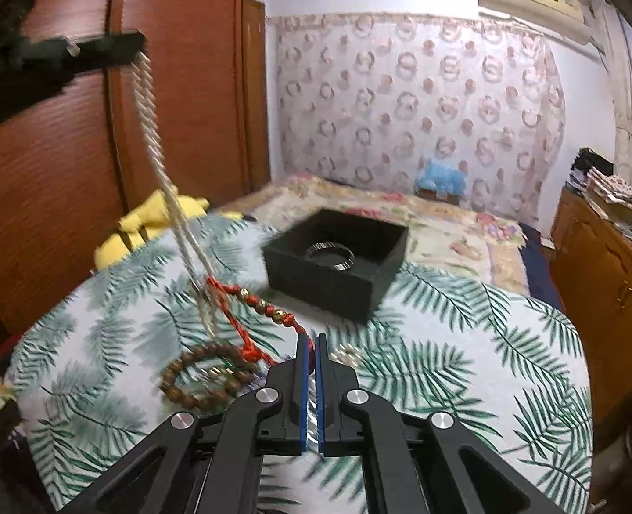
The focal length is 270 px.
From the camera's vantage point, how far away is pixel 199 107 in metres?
1.008

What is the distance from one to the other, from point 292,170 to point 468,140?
1531mm

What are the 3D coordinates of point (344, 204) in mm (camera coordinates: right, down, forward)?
(143, -264, 1326)

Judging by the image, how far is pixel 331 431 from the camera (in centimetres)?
6.6

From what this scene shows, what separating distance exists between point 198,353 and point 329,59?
225.7cm

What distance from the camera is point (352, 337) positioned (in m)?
0.248

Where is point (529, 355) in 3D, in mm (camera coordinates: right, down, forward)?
(226, 98, 203)

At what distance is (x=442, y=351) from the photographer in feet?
0.739

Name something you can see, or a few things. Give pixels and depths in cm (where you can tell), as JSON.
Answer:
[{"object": "palm-print counter", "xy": [466, 352], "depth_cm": 22.0}, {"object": "bangle", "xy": [329, 253]}]

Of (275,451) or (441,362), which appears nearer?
(275,451)

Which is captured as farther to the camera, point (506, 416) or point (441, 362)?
point (441, 362)

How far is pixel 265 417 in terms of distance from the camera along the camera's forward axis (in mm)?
69

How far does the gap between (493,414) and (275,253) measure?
0.851 ft

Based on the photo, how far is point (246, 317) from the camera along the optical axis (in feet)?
0.894

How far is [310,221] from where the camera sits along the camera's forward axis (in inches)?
13.92

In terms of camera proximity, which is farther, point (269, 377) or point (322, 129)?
point (322, 129)

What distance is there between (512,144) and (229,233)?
1.983 meters

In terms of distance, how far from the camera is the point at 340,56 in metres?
1.690
